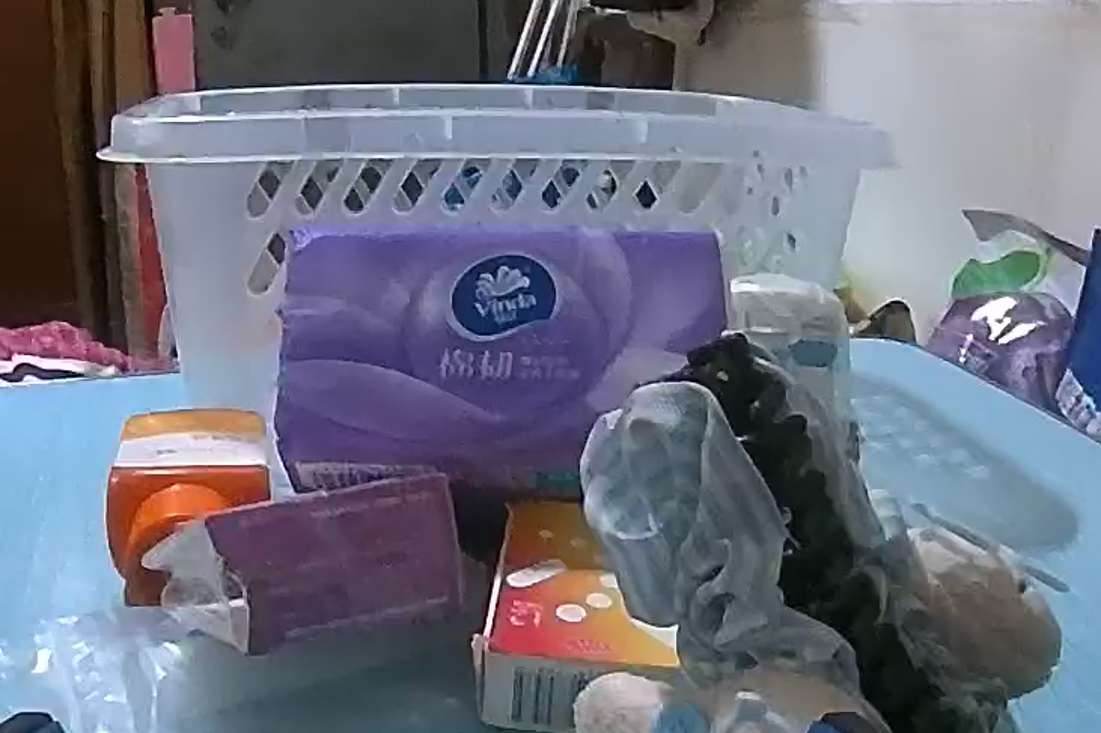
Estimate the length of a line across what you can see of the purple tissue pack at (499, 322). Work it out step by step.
True size ≈ 7.0 cm
Edges: (498, 488), (500, 226)
Apparent size = √((500 − 498)² + (488 − 226)²) = 262 px
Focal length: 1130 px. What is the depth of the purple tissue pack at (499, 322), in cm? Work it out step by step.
Depth = focal length × true size / apparent size = 1130 × 7.0 / 262 = 30.2 cm
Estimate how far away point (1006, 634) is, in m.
0.212
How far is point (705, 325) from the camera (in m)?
0.291
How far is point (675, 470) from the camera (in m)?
0.201
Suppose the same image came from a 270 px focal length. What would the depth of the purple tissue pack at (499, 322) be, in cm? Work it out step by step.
Depth = focal length × true size / apparent size = 270 × 7.0 / 262 = 7.2 cm
